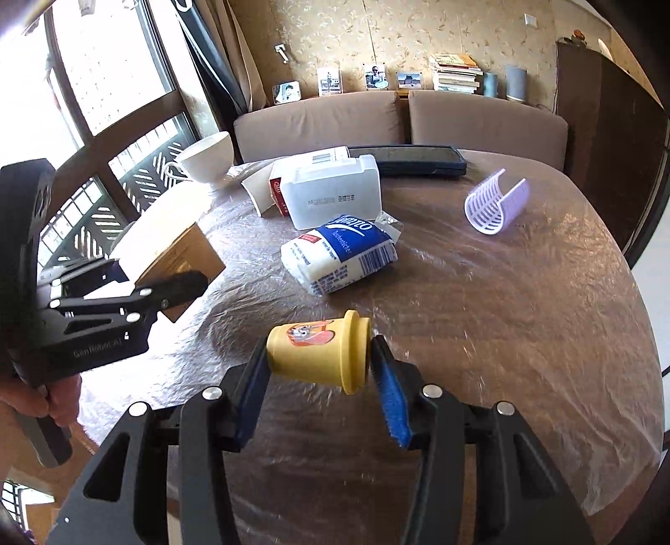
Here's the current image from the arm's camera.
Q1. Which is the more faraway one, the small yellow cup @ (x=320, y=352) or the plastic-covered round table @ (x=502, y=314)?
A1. It's the plastic-covered round table.

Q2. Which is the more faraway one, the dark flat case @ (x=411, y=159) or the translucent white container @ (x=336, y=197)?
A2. It's the dark flat case.

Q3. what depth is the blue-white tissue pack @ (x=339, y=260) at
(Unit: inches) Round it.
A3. Its depth is about 7 inches.

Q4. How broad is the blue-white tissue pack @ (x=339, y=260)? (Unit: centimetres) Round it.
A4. The blue-white tissue pack @ (x=339, y=260): about 5 centimetres.

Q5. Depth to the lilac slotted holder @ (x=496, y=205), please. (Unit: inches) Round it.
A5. 6 inches from the camera.

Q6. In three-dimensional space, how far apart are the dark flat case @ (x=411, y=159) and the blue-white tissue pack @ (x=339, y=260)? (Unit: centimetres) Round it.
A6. Just about 16 centimetres.

